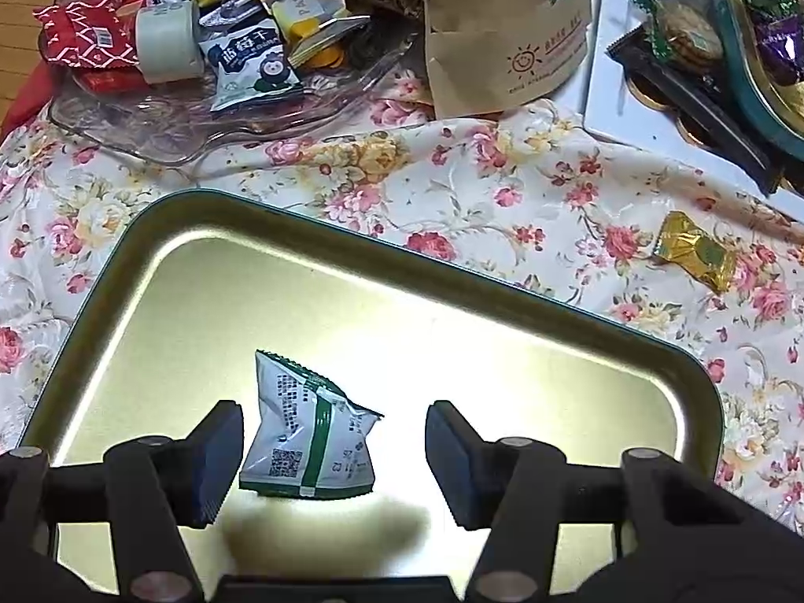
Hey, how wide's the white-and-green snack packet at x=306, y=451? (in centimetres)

4.4 centimetres

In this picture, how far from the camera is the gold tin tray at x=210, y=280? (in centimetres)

29.0 centimetres

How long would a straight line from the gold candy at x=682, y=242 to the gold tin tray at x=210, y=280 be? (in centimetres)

25.4 centimetres

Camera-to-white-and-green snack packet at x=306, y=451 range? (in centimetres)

22.8 centimetres

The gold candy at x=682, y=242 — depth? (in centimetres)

28.3 centimetres

